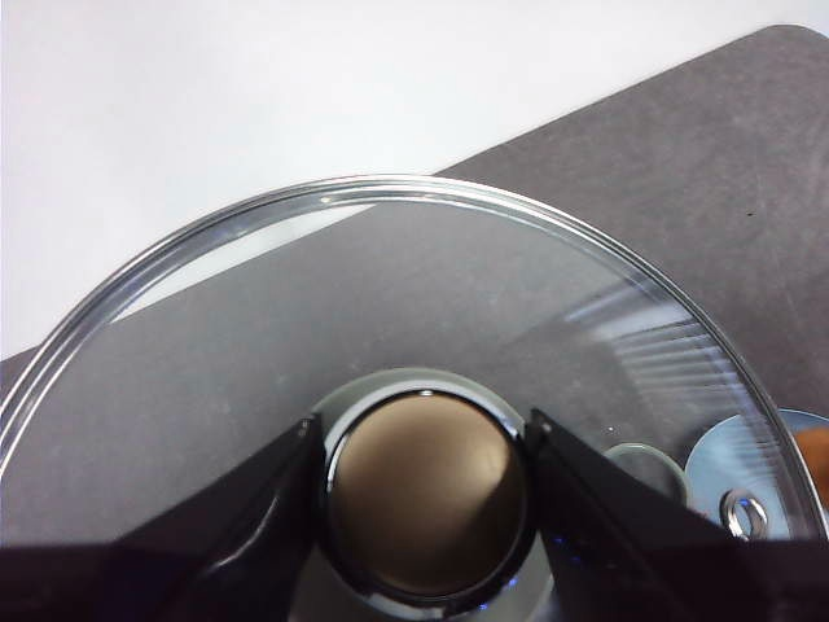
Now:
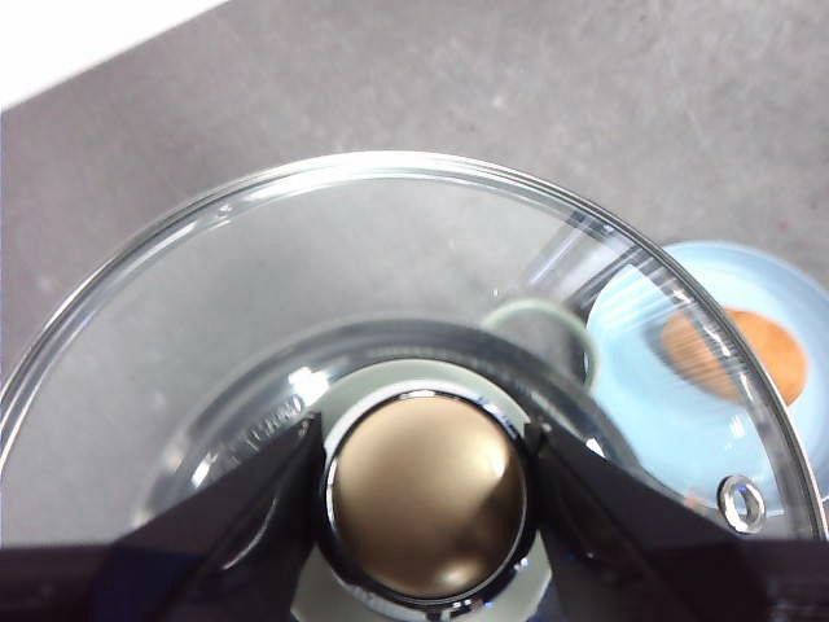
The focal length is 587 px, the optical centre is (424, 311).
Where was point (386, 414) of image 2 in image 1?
moved
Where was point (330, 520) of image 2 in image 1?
moved
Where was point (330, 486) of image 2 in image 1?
moved
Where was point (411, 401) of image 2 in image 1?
moved
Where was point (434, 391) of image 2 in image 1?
moved
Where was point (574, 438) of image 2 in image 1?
on the gripper
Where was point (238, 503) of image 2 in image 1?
on the gripper
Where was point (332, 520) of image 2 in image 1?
moved
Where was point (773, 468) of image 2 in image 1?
hidden
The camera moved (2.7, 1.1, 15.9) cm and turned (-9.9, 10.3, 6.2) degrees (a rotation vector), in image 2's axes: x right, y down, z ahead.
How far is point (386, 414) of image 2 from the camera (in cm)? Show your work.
Same point in image 1: it moved, so can't triangulate
Estimated depth ≈ 11.4 cm
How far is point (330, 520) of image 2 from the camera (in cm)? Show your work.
Same point in image 1: it moved, so can't triangulate
Estimated depth ≈ 11.0 cm
